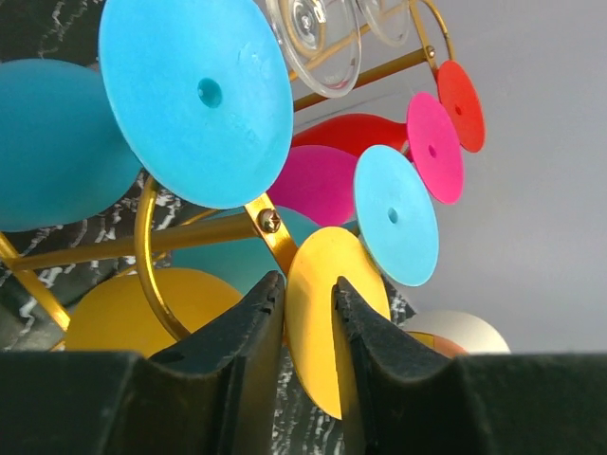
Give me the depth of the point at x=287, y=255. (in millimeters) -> 148 mm from the camera.
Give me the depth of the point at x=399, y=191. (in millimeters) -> 220 mm from the camera.
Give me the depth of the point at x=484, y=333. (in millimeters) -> 689 mm from the camera.
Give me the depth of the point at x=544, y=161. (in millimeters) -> 556 mm from the camera.
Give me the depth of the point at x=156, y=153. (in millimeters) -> 109 mm from the camera.
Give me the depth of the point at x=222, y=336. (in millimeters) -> 86 mm from the camera.
